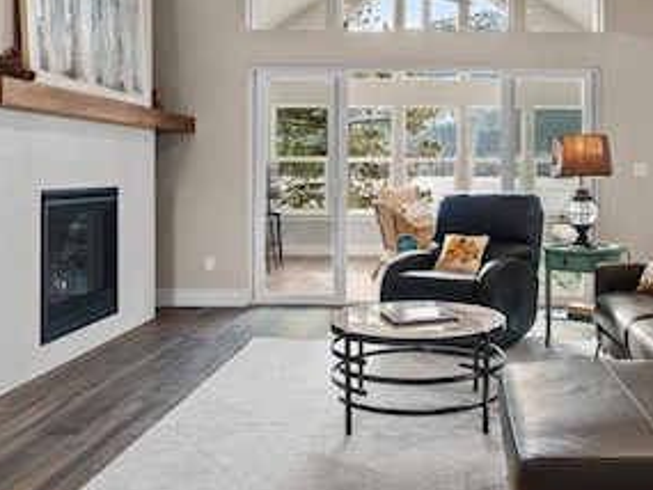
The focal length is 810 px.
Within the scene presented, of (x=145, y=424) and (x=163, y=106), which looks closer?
(x=145, y=424)

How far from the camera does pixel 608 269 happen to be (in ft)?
15.4

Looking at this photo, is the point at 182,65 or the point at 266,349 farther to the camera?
the point at 182,65

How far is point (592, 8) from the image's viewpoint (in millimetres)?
6651

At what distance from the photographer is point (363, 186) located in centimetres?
701

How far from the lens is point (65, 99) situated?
189 inches

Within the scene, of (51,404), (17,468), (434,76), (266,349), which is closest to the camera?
(17,468)

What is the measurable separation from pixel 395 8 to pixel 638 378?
4917 millimetres

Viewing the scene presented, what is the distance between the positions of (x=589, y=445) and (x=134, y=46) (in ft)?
16.6

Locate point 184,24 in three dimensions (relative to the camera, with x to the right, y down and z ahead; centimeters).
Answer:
(-119, -189, 704)

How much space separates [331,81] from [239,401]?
3.50 m

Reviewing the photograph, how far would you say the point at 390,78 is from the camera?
6910 millimetres

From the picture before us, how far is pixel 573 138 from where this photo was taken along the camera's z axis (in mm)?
5537

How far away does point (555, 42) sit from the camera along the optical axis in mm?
6610

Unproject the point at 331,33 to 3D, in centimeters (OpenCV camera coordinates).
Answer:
(5, -182, 690)

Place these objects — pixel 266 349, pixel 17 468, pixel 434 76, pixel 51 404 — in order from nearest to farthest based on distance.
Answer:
pixel 17 468 → pixel 51 404 → pixel 266 349 → pixel 434 76

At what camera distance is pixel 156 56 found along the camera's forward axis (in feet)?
23.3

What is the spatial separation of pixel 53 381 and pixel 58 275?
68 centimetres

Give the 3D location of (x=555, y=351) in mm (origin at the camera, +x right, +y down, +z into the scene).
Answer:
(1462, 679, 5086)

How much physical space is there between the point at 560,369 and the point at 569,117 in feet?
14.5

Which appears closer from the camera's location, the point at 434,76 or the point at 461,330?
the point at 461,330

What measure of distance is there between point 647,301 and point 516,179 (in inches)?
112

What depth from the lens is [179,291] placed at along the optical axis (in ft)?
23.8
